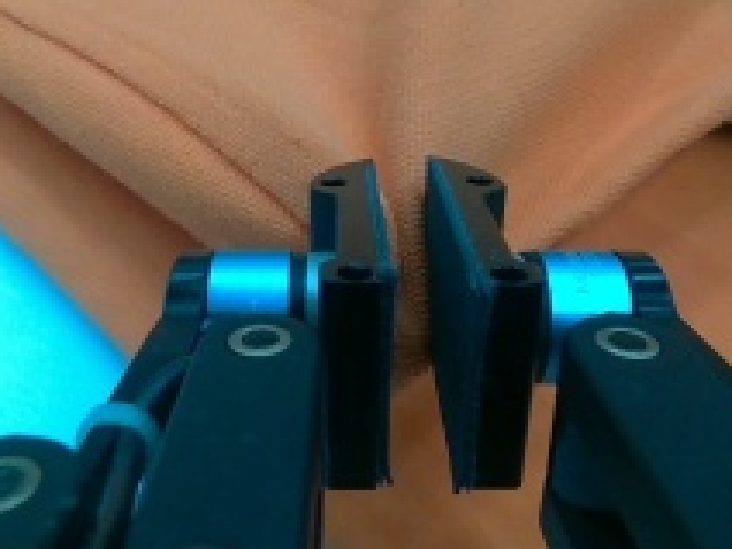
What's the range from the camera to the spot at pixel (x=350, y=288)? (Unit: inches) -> 3.2 in
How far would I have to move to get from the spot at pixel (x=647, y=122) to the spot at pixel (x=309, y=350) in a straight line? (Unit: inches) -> 4.0 in
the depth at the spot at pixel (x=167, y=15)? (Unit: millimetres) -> 147 mm
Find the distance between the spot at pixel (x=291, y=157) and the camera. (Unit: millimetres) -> 122 mm
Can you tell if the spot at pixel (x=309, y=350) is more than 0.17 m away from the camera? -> no
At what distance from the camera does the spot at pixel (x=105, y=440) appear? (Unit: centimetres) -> 6.5 cm
